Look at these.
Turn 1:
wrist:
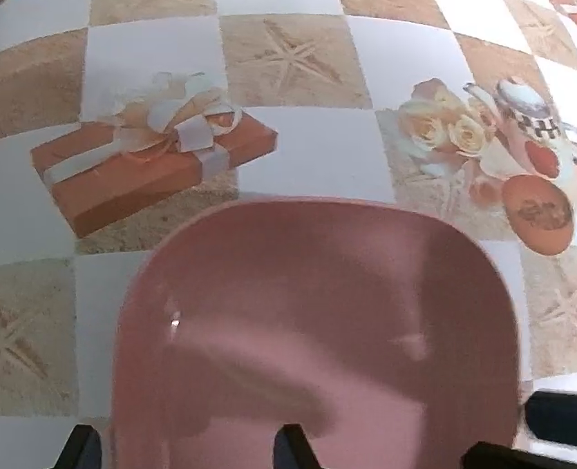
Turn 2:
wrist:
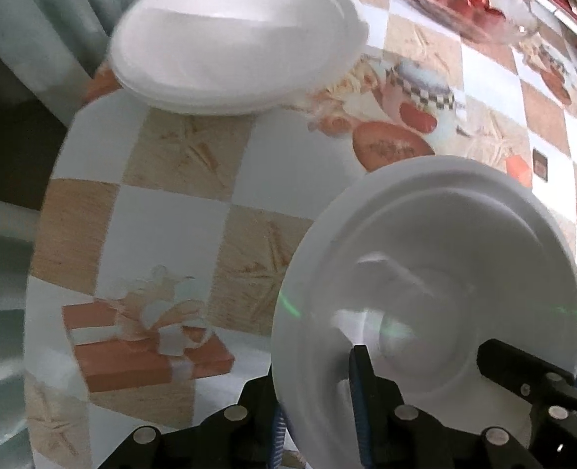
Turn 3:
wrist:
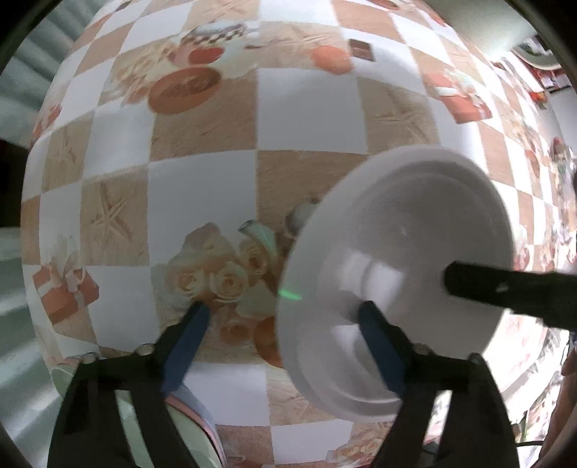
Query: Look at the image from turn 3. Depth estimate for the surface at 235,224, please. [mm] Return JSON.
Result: {"value_mm": 147}
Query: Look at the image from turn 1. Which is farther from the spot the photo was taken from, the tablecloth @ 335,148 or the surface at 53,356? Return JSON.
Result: {"value": "tablecloth @ 335,148"}
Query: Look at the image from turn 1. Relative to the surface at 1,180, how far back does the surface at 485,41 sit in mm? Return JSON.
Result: {"value_mm": 64}
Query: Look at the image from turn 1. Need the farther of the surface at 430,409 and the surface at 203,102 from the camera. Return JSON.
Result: {"value": "surface at 203,102"}
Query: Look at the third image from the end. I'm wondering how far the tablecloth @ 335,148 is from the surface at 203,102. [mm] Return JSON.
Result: {"value_mm": 58}
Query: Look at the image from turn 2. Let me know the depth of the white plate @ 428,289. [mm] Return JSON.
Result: {"value_mm": 139}
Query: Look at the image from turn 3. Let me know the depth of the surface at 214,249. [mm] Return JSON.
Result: {"value_mm": 146}
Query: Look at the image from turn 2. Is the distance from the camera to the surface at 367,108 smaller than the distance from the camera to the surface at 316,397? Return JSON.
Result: {"value": false}
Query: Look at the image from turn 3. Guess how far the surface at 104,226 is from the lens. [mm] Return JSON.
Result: {"value_mm": 133}
